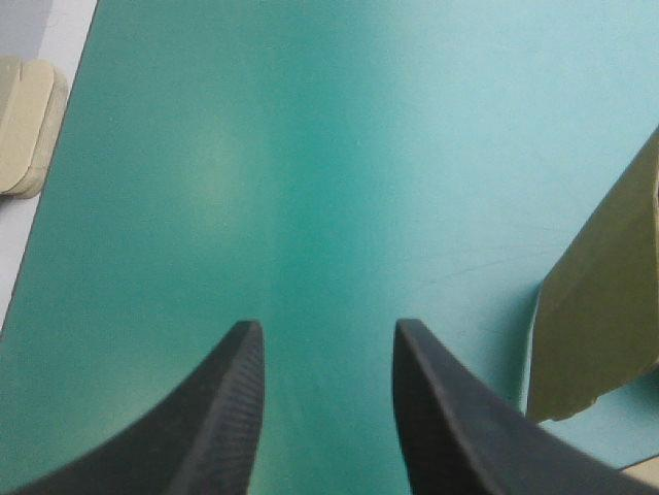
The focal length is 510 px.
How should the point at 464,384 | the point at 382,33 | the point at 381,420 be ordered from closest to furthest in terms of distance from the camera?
the point at 464,384, the point at 381,420, the point at 382,33

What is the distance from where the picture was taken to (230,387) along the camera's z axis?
87mm

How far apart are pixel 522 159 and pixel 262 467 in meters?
0.29

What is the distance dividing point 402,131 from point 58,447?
0.35 meters

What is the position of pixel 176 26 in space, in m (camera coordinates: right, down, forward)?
(-0.146, -0.192, 0.503)

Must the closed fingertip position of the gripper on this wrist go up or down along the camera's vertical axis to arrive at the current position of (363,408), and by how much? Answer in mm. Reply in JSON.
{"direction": "down", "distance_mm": 94}

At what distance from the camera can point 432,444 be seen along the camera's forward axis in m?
0.09

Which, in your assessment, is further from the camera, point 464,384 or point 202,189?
point 202,189

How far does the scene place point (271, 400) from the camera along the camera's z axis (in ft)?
1.16

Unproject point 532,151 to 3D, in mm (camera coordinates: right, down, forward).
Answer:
(163, -56, 402)

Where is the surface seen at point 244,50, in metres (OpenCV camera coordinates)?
(-0.076, -0.162, 0.480)

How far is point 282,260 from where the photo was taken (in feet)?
1.29

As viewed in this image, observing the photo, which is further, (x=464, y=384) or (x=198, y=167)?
(x=198, y=167)

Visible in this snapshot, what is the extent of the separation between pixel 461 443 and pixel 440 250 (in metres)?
0.32

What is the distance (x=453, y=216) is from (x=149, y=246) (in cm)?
24.1

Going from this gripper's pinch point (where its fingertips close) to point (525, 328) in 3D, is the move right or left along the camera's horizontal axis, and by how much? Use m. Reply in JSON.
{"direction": "right", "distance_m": 0.136}

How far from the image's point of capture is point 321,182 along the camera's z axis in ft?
1.36

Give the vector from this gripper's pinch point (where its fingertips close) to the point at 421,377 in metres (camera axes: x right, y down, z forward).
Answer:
(0.016, -0.004, -0.029)

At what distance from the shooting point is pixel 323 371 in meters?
0.36

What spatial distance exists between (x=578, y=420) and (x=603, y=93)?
25.4 cm

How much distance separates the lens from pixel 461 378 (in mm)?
89

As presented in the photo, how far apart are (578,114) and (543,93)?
1.28 inches

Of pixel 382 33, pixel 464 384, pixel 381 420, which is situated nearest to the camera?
pixel 464 384

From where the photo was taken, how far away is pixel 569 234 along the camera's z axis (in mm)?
372

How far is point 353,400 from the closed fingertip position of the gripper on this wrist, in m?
0.24

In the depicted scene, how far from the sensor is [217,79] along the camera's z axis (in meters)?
0.47
